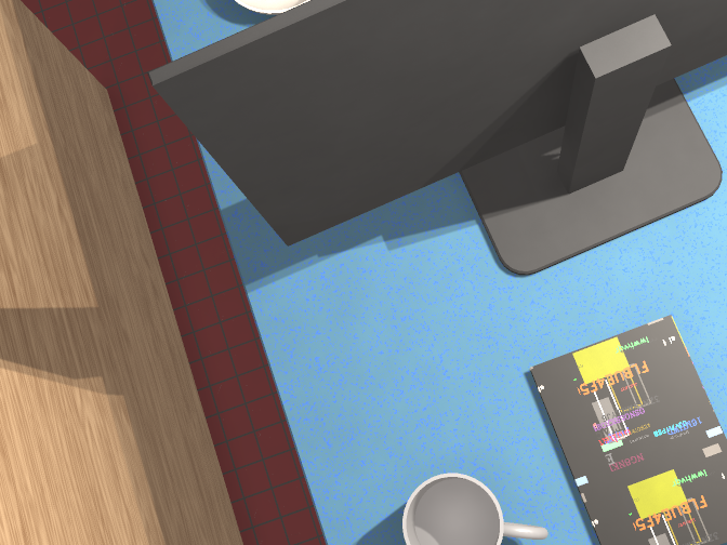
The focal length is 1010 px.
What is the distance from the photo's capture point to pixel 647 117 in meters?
0.945

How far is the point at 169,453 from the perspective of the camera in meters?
1.382

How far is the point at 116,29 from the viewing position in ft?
5.939

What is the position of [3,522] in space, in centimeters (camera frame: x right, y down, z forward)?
(-30.4, 21.2, 86.0)

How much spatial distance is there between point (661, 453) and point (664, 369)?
7.4 cm

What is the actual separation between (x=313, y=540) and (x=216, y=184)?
2.524ft

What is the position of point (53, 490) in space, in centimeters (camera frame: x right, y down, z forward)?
(-29.8, 21.0, 97.9)

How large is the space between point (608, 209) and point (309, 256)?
0.282 meters

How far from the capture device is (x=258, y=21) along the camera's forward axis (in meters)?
1.029

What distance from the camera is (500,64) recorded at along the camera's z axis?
662mm

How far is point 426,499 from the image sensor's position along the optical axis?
2.961 feet

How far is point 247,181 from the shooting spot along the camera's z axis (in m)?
0.677

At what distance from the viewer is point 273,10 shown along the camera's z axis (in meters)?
1.012

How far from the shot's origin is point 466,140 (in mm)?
772

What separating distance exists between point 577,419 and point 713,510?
136 mm

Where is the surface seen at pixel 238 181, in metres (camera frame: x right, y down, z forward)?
(-0.083, -0.060, 0.671)

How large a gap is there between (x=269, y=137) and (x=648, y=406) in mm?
451

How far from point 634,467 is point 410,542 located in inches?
8.31
